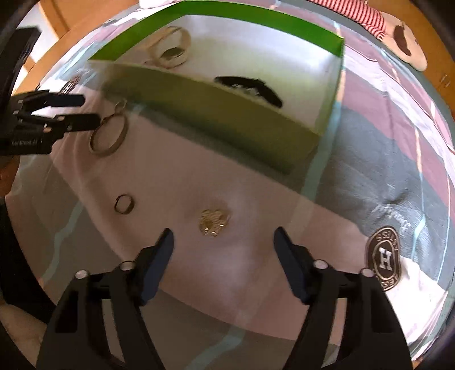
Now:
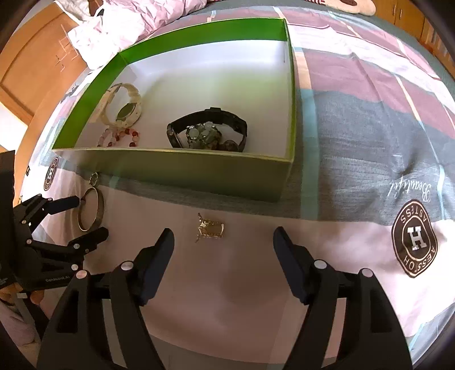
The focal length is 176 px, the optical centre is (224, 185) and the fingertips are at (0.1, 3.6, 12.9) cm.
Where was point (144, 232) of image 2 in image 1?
[160, 166]
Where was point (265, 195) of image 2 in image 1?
[280, 165]
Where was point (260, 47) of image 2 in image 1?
[312, 50]
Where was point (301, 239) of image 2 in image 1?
[296, 210]
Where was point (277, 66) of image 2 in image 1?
[319, 72]
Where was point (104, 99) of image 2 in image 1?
[159, 34]
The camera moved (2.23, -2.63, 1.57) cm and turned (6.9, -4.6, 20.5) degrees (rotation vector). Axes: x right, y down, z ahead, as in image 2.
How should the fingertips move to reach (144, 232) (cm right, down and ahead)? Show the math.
In image 1: (160, 166)
Lens distortion: too large to triangulate
Depth ≈ 15.0 cm
Right of the camera ≈ -7.6 cm
Down from the camera ≈ 4.5 cm
From the fingertips = (right, down, depth) − fingertips = (-7.6, 4.5, 15.0) − (0.1, 3.6, 12.9) = (-7.7, 0.9, 2.1) cm
If I closed now, would that point be between the fingertips? no
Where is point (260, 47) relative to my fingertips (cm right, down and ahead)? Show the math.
In image 1: (312, 50)
Lens distortion: too large to triangulate
Depth ≈ 17.5 cm
Right of the camera ≈ 4.8 cm
Down from the camera ≈ -18.3 cm
From the fingertips = (right, down, depth) − fingertips = (4.8, -18.3, 17.5) − (0.1, 3.6, 12.9) = (4.7, -21.9, 4.6) cm
If I closed now, would that point be between the fingertips? no
